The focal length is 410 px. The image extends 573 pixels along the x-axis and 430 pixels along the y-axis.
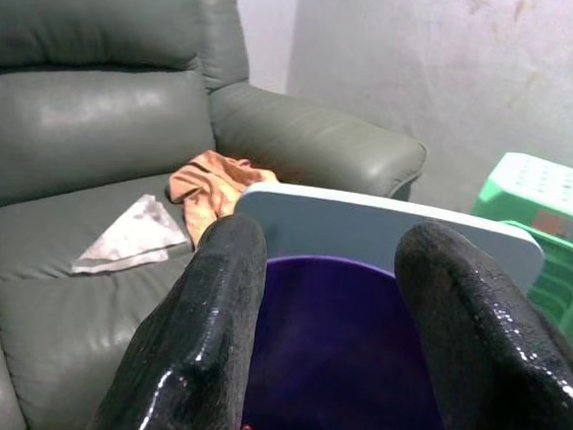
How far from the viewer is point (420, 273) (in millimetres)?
89

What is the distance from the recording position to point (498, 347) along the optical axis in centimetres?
5.8

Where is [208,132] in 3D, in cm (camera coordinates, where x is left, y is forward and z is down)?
(19.4, 104.0, -20.9)

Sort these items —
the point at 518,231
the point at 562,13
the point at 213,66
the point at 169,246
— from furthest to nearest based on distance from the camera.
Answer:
the point at 213,66
the point at 562,13
the point at 169,246
the point at 518,231

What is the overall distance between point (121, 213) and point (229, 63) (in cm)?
53.3

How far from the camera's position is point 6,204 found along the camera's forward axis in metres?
0.84

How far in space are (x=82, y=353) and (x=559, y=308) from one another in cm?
77.0

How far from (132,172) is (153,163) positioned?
0.166ft

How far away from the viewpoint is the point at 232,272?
7.0cm

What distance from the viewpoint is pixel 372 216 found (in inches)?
18.66

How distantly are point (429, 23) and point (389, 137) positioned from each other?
1.496 ft

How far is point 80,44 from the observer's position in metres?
0.86

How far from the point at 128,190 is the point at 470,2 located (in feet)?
3.12

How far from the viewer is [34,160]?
2.740 ft

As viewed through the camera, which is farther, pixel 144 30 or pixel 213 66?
pixel 213 66

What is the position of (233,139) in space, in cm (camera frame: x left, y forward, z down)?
(12.7, 101.2, -18.6)

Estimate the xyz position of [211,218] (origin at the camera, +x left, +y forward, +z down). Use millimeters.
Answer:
(143, 801, 7)

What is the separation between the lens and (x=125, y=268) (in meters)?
0.68

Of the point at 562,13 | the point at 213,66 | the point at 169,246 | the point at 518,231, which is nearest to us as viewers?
the point at 518,231

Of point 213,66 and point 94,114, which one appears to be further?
point 213,66

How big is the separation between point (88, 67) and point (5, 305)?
552 millimetres

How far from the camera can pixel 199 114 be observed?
1021 mm

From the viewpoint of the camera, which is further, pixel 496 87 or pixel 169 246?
pixel 496 87
